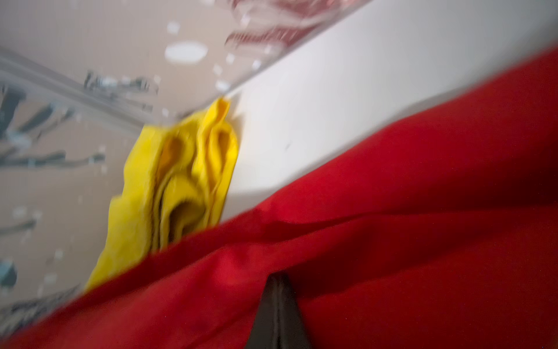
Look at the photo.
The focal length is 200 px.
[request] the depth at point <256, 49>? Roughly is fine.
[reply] The depth is 22 cm.
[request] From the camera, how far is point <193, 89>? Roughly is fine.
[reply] The depth is 31 cm.
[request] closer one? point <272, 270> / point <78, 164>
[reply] That's point <272, 270>.
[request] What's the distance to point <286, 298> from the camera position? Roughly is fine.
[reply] The camera is 8 cm from point <286, 298>.
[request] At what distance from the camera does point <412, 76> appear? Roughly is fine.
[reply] 9 cm or so.
